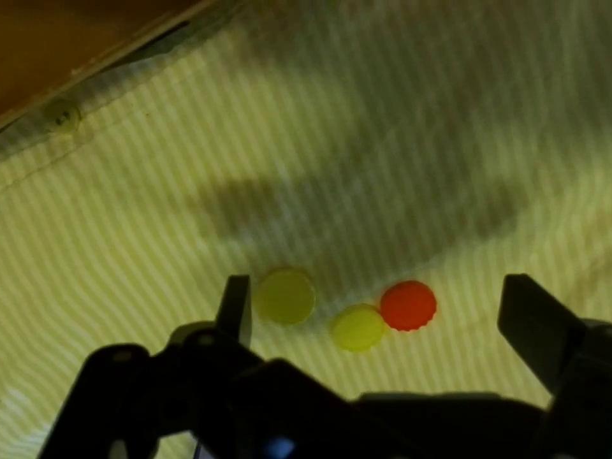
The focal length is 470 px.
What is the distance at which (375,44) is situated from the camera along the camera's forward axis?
0.217 metres

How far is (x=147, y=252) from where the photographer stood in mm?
250

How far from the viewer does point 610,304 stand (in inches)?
10.34

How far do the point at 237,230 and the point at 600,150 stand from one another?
18.6 cm

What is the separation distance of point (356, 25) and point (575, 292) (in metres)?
0.188

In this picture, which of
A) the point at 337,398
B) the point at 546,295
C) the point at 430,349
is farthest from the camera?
the point at 430,349

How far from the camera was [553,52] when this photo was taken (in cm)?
21.9

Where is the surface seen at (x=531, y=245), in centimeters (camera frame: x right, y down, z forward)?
(12.2, 0.9, 25.7)

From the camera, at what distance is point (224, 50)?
216 mm

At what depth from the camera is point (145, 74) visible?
21.9 centimetres

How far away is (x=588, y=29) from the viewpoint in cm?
21.6

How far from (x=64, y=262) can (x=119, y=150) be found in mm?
72

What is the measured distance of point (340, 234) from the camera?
0.253m

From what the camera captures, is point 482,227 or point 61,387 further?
point 61,387

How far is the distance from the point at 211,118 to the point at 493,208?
152 millimetres

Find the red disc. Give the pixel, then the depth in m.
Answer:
(408, 305), 0.268 m

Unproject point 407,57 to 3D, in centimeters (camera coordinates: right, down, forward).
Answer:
(4.7, -8.0, 22.0)
